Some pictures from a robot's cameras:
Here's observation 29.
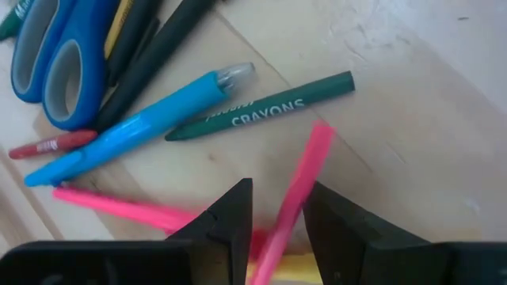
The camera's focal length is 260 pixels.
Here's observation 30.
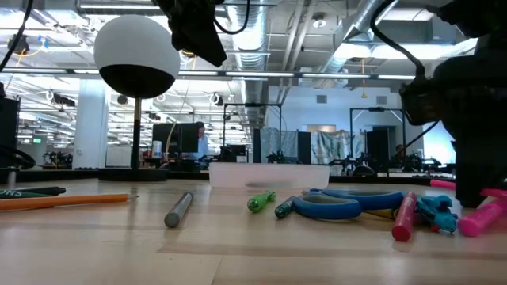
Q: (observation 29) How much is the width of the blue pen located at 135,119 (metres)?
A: Approximately 0.014 m
